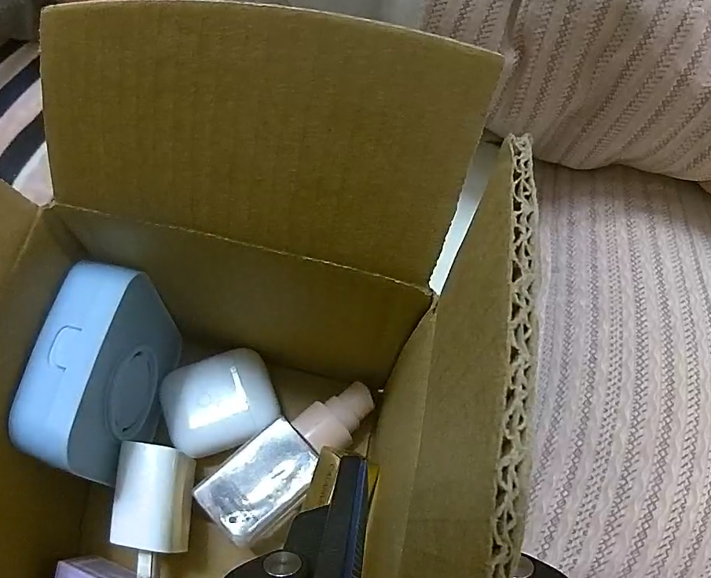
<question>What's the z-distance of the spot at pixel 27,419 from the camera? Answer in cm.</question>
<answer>~13.4 centimetres</answer>
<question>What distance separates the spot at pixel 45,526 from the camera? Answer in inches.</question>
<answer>~5.9 inches</answer>
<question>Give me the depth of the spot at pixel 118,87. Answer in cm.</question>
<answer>~11.9 centimetres</answer>
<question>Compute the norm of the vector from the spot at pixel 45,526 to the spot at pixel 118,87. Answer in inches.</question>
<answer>~6.5 inches</answer>
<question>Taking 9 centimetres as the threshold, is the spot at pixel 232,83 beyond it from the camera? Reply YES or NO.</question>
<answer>YES</answer>
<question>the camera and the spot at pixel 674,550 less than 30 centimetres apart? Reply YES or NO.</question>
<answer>YES</answer>
